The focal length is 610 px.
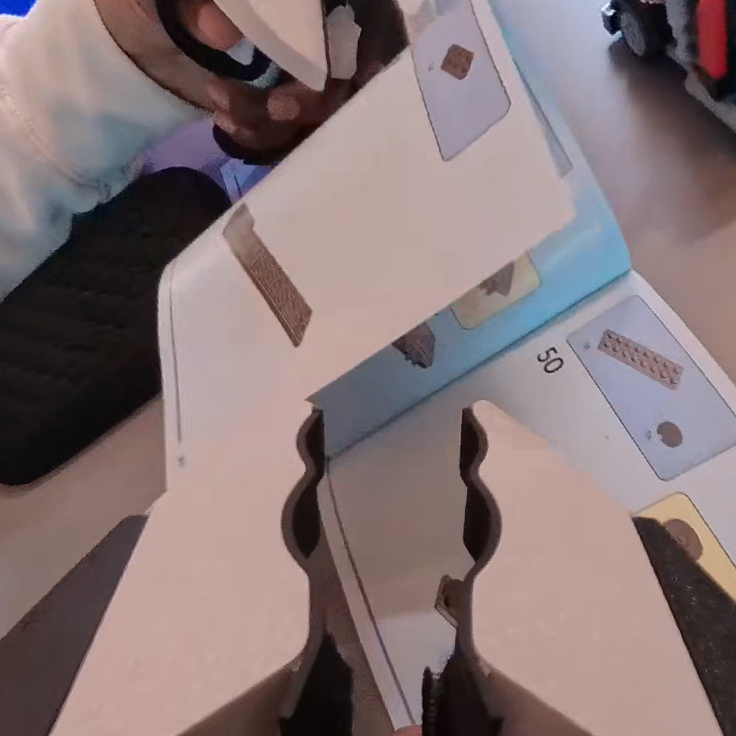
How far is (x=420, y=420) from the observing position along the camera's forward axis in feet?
0.679

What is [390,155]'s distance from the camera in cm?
15.5

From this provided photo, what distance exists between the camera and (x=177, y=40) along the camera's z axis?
0.865 feet

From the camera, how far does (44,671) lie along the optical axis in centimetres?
6.7

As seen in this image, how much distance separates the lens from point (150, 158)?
397 mm

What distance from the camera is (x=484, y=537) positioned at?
9.6 centimetres

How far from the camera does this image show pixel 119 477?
0.277m

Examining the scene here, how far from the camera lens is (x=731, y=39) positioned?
0.556ft

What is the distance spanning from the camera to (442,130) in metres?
0.148

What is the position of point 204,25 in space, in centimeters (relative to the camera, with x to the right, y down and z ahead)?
(-5.5, -11.4, 23.1)
